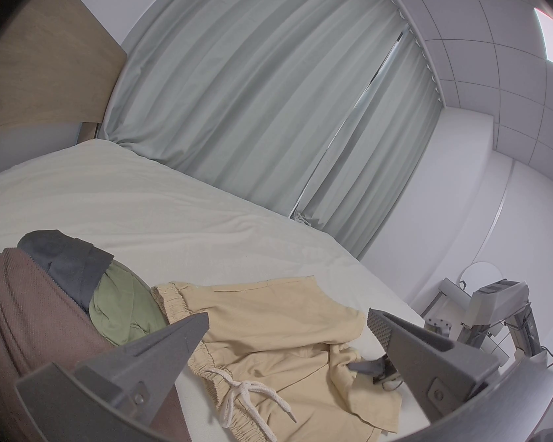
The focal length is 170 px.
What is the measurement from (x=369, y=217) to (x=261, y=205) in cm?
126.5

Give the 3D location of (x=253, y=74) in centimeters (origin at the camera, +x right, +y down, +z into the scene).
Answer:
(-14.8, -88.2, 83.9)

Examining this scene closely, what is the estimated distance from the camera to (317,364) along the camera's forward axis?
246 millimetres

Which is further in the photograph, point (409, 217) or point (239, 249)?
point (409, 217)

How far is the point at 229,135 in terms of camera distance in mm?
968

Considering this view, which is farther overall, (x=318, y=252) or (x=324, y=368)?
(x=318, y=252)

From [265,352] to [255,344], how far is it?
3.3 cm

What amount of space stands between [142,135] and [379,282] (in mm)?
1728

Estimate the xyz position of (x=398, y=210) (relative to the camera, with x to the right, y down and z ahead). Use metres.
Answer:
(1.568, -0.144, 1.890)

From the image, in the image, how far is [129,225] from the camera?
0.309 meters

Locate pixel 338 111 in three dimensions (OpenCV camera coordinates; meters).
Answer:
(0.466, -0.845, 1.137)

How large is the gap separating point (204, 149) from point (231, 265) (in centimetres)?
84.5

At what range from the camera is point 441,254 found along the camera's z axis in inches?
58.11

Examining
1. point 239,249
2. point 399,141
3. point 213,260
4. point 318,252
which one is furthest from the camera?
point 399,141

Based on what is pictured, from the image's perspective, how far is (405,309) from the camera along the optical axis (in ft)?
2.540

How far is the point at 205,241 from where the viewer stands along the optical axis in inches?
17.18

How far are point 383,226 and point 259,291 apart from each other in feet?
7.108

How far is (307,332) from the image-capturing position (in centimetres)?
25.0

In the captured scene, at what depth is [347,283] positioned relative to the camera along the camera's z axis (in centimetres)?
69.3

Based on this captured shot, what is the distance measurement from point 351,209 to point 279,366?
1.688 metres

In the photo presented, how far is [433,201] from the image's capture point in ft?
5.266

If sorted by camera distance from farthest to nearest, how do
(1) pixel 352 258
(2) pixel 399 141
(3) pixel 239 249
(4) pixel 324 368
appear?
1. (2) pixel 399 141
2. (1) pixel 352 258
3. (3) pixel 239 249
4. (4) pixel 324 368

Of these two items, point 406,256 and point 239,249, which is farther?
point 406,256
